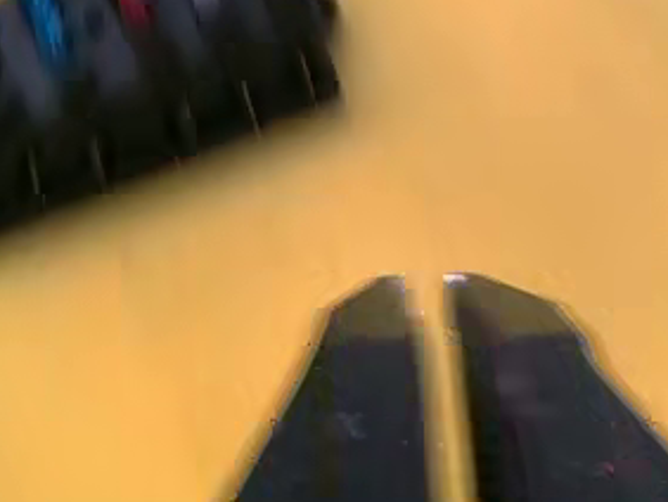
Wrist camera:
Operator: Out of the spot at pixel column 358, row 155 and the spot at pixel column 508, row 299, which is closer in?
Robot: spot at pixel column 508, row 299
Operator: the depth at the spot at pixel column 150, row 256 in mm? No need to be exact. Leave out the unit.
Robot: 195
Operator: depth of the spot at pixel column 254, row 84
Give it in mm. No need to be exact. Leave out the unit.
Robot: 196
Operator: Depth reading at the spot at pixel column 124, row 169 in mm? No need to be exact. Leave out the unit.
Robot: 195
Operator: Say whether the spot at pixel column 382, row 467 is located less than 100 millimeters from the camera that shot this. Return a boolean.
Robot: True
